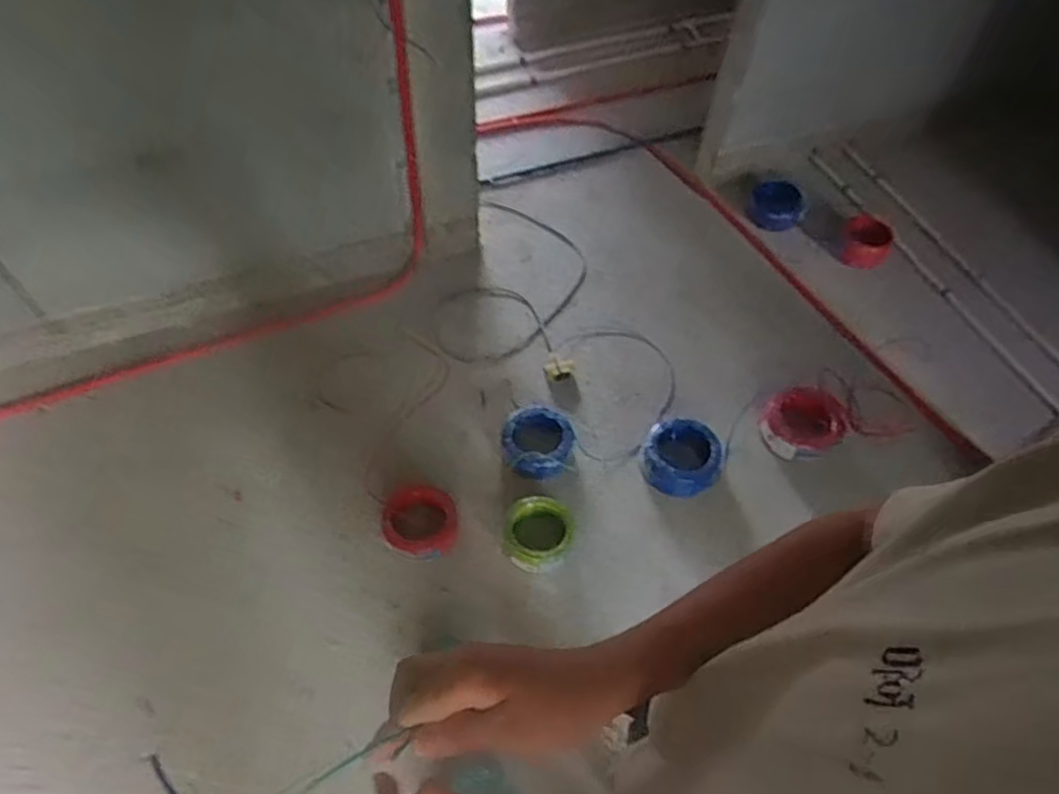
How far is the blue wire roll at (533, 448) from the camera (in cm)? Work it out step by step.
Edge pixels: (538, 405), (538, 482)
True size ≈ 21.1 cm
Size in the image = 482 - 405 = 77 px
Focal length ≈ 660 px
Distance from the camera = focal length × true size / size in the image = 660 × 21.1 / 77 = 180.9 cm
